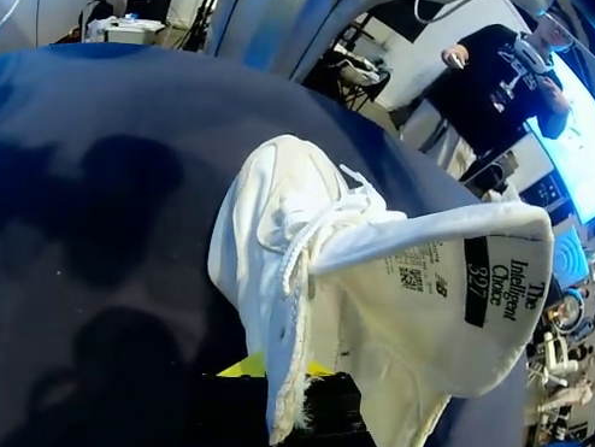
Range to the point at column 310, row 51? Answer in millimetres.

614 millimetres

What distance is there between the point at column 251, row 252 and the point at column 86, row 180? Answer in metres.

0.155 metres

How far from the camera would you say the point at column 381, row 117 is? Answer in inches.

104.9 inches

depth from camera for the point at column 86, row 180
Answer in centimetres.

14.8 centimetres

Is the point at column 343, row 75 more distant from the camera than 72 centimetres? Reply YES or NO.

YES

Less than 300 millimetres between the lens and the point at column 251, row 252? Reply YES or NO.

YES

